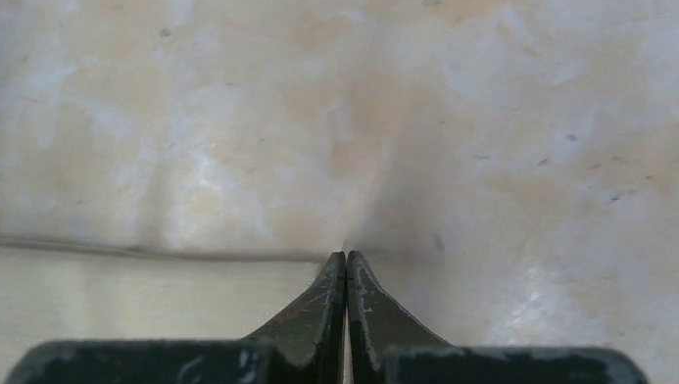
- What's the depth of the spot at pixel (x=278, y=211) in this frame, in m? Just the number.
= 0.159
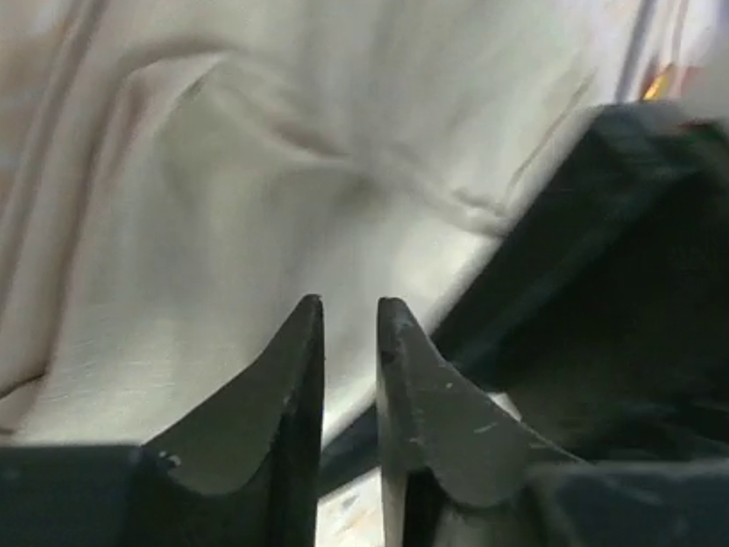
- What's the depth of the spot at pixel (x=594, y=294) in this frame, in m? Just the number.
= 0.168
